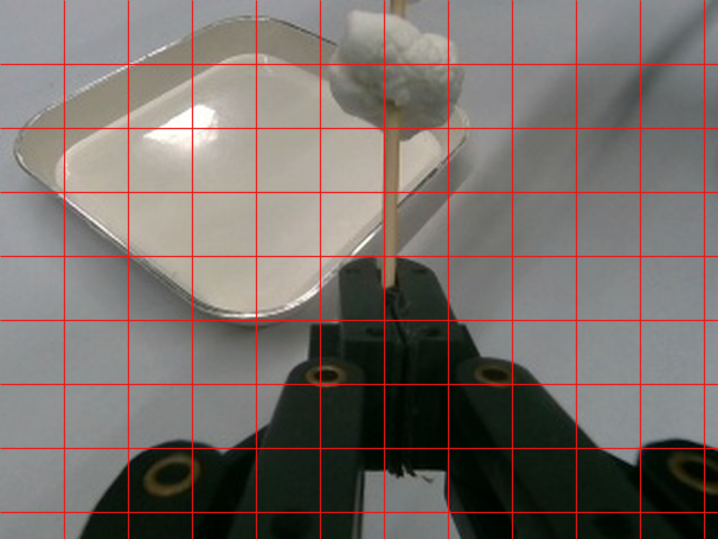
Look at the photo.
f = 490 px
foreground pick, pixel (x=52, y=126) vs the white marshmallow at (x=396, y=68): the white marshmallow at (x=396, y=68)
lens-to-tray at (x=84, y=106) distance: 210 mm
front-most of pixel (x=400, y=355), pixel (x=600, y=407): pixel (x=400, y=355)
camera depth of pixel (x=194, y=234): 187 mm
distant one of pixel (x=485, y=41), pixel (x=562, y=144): pixel (x=485, y=41)
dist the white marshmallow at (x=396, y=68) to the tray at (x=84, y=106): 177 mm
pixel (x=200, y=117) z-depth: 230 mm
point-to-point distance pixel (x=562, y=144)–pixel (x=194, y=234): 177 mm
